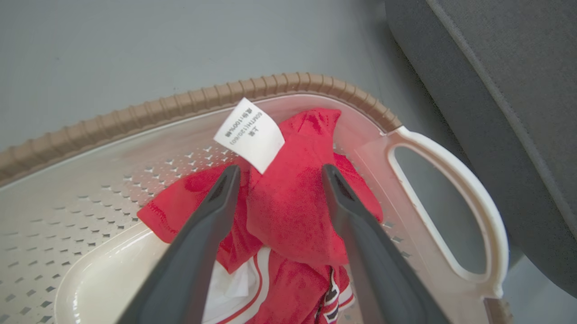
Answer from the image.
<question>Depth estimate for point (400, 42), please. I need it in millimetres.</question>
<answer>346 mm</answer>
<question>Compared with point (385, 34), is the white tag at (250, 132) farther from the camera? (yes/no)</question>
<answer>no</answer>
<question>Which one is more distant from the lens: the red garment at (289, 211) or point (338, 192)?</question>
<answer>the red garment at (289, 211)</answer>
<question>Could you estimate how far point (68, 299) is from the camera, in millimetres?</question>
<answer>167 mm</answer>
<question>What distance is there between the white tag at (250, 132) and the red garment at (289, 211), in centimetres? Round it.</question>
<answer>4 cm</answer>
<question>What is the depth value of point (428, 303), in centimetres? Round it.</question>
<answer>5 cm</answer>
